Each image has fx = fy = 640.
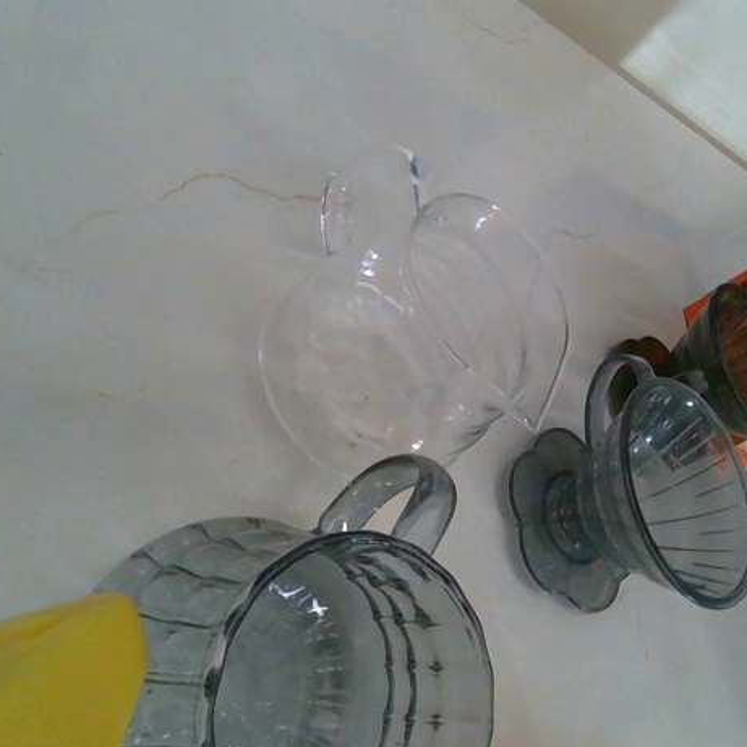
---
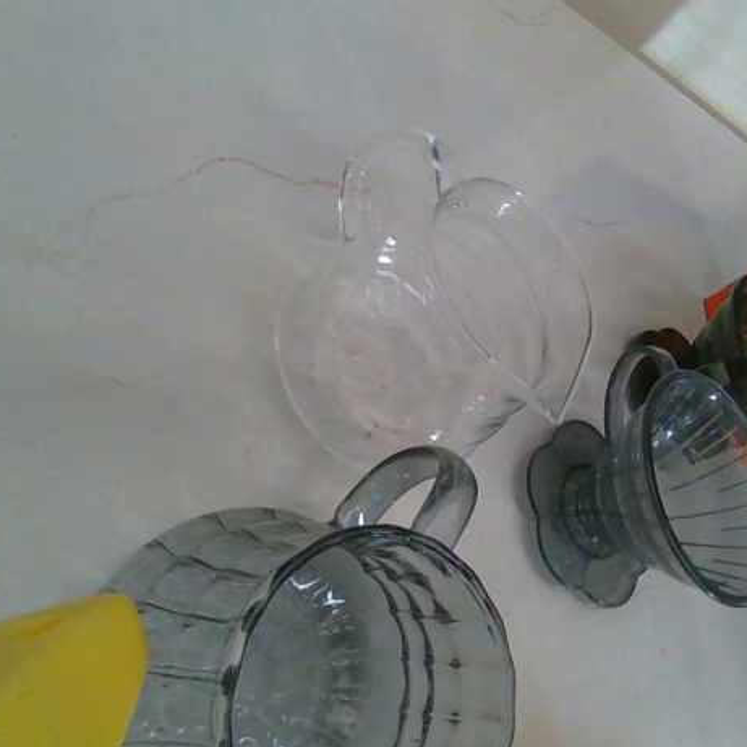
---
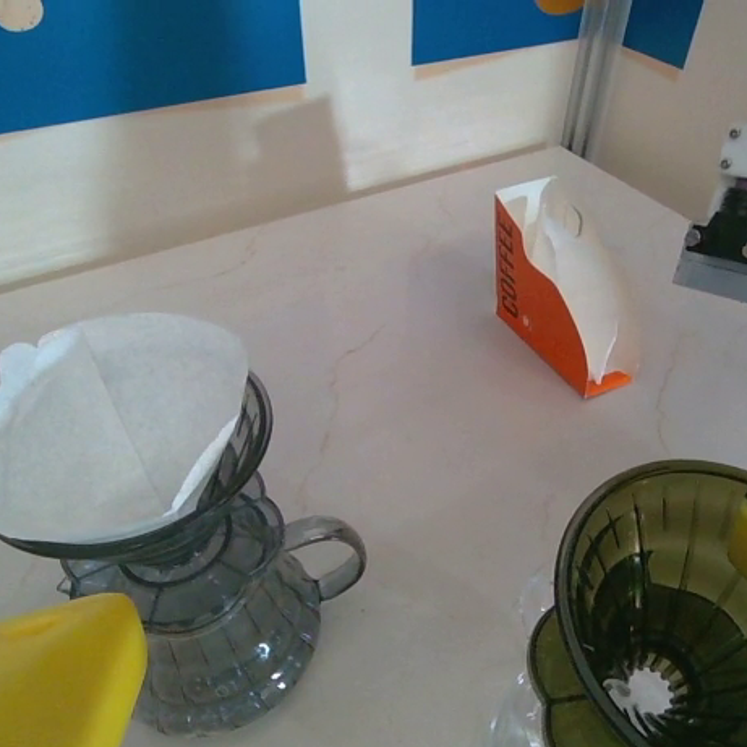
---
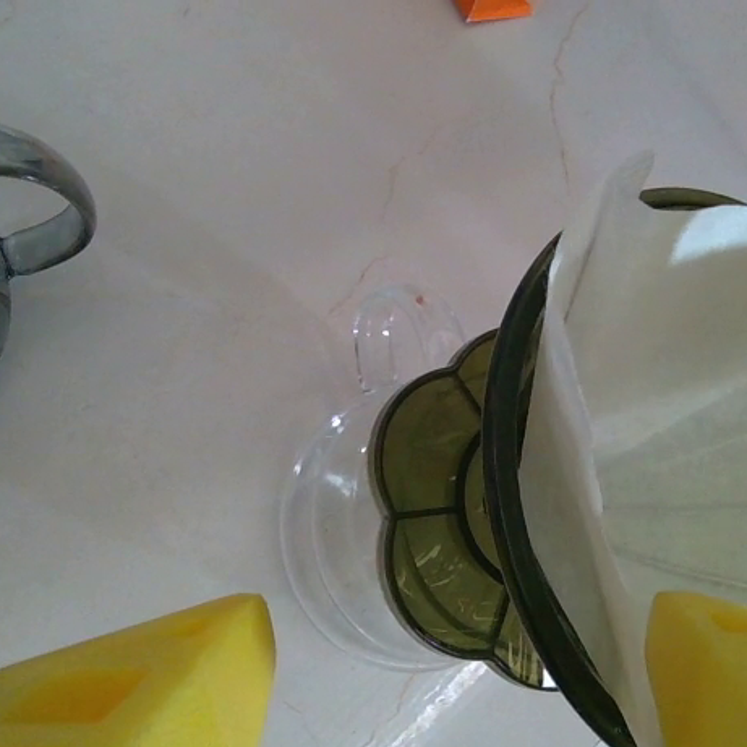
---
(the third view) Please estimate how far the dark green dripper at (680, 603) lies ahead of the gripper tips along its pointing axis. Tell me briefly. About 11.2cm, forward only.
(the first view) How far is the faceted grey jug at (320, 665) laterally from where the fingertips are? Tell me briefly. Should be 4.9cm to the left.
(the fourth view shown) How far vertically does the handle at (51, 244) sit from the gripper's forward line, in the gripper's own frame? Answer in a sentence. Offset is 2.6cm up.
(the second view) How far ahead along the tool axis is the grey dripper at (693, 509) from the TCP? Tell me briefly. Approximately 19.7cm.
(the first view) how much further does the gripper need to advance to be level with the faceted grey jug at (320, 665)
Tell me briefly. 9.3cm.
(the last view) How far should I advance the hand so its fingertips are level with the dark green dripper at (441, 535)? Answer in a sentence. I'd say 5.9cm.
